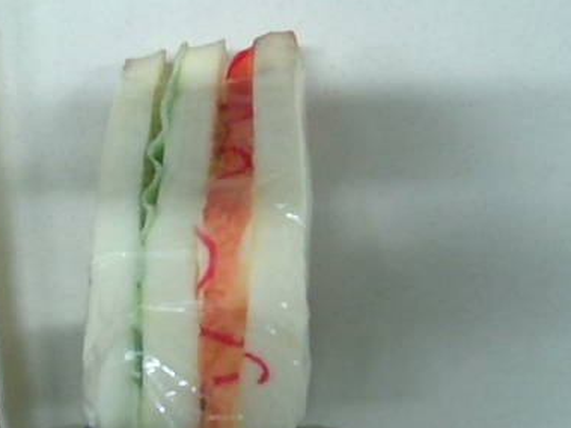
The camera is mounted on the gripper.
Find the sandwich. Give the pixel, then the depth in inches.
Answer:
x=204, y=294, 4.6 inches
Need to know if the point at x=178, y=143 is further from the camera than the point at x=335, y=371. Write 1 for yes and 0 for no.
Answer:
0
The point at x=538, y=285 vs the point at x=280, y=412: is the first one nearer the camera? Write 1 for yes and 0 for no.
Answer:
0
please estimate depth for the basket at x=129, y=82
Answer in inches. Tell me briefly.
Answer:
I can't find the basket in this picture.
